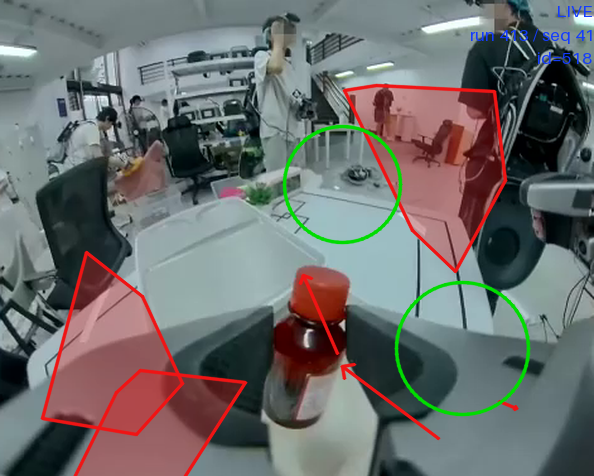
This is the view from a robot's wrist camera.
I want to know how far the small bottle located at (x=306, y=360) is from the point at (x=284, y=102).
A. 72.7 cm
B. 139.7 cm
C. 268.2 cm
B
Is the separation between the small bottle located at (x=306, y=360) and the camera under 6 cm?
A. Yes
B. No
B
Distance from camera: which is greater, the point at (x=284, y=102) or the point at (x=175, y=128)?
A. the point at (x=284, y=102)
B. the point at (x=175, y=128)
B
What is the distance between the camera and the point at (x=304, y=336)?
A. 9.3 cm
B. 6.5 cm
A
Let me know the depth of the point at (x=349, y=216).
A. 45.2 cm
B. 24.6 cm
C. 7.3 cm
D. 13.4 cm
A
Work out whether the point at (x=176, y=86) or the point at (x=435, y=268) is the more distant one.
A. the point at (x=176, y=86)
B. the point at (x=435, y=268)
A
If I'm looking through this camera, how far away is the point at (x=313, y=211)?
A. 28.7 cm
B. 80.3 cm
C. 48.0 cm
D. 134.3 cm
C
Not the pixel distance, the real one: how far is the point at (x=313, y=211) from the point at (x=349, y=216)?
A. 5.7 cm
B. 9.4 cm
B
